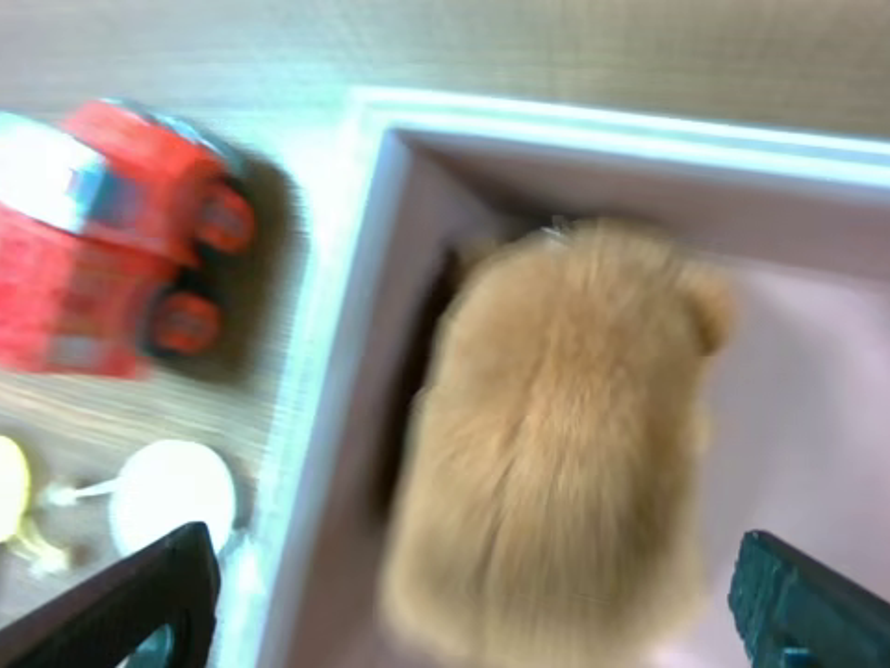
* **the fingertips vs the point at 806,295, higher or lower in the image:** lower
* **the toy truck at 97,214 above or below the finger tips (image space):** above
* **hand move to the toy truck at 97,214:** left by 12.7 cm, up by 2.5 cm and forward by 12.0 cm
